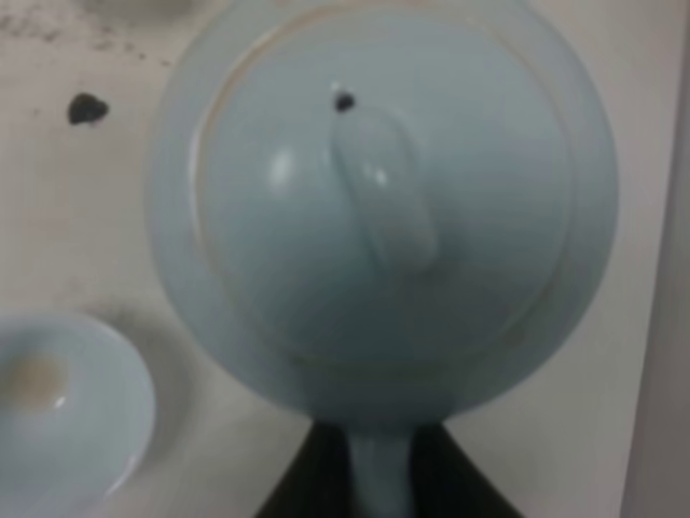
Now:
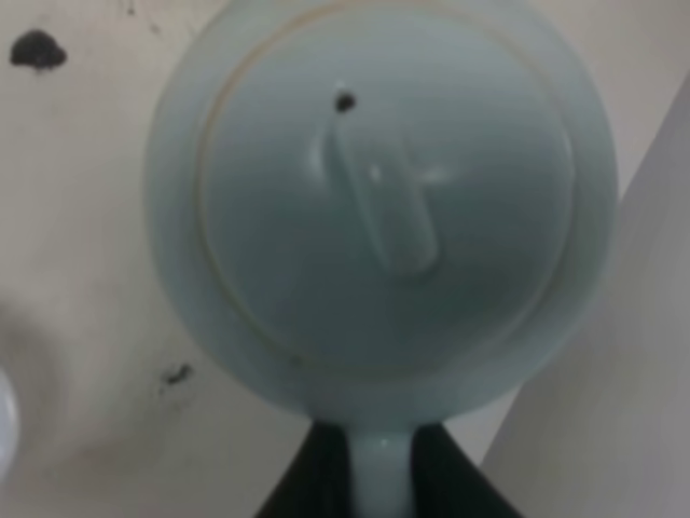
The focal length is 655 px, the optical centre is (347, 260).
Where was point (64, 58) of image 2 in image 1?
[106, 110]
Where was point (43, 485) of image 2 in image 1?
[208, 458]
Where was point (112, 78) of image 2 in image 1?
[148, 111]
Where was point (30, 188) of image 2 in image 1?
[117, 214]
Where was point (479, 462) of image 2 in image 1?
[636, 375]
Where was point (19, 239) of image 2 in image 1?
[122, 256]
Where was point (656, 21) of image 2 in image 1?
out of view
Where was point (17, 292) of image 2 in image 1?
[135, 300]
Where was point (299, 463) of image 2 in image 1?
on the gripper
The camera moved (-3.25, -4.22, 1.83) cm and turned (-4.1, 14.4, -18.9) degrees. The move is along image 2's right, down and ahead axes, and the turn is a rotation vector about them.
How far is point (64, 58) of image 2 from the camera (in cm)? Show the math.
In image 1: (106, 110)
Lens distortion: small
Without the rotation = (106, 110) rotated by (4.1, -14.4, 18.9) degrees = (-27, -74)
Shift in y = -74 - 58 = -132 px
Pixels from centre = -74 - 260 = -334 px
Depth = (focal length * move down - pixels from centre * move ahead) / shift = (655 * (-4.22) - (-334) * 1.83) / (-132) = (-2764.1 - (-611.22)) / (-132) = -2152.88 / (-132) = 16.3 cm
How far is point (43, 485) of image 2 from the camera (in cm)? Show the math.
In image 1: (208, 458)
Lens distortion: small
Without the rotation = (208, 458) rotated by (4.1, -14.4, 18.9) degrees = (-27, 337)
Shift in y = 337 - 485 = -148 px
Pixels from centre = 337 - 260 = 77 px
Depth = (focal length * move down - pixels from centre * move ahead) / shift = (655 * (-4.22) - 77 * 1.83) / (-148) = (-2764.1 - 140.91) / (-148) = -2905.01 / (-148) = 19.6 cm
